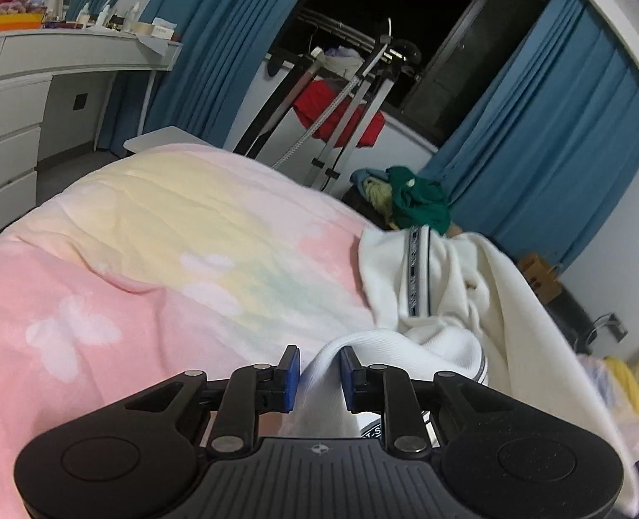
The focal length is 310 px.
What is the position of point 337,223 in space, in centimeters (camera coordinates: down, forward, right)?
(-5.9, 51.4, 3.0)

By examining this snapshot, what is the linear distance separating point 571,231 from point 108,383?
2.516 metres

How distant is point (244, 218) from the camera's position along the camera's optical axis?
387 millimetres

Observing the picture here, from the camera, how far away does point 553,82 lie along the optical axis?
4.039ft

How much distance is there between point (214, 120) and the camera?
157.2cm

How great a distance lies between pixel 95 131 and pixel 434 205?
204.6cm

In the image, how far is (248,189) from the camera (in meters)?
0.440

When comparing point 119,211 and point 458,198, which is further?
point 458,198

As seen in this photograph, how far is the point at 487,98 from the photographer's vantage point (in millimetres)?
1356

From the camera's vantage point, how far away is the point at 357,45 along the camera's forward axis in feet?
6.036

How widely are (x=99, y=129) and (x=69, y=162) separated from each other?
0.307 meters

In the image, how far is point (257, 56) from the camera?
4.627 ft

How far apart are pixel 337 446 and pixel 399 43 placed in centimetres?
117.4

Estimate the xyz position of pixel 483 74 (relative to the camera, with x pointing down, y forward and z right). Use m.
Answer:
(-1.158, 1.484, 1.004)

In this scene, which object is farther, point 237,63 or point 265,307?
point 237,63

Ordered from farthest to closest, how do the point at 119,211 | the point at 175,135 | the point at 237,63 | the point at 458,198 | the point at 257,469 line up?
the point at 458,198 → the point at 237,63 → the point at 175,135 → the point at 119,211 → the point at 257,469

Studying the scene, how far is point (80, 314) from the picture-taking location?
17.8 cm

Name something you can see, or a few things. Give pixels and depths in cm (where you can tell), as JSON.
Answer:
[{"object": "bed", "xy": [150, 246], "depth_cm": 27.0}, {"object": "white garment", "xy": [434, 288]}]
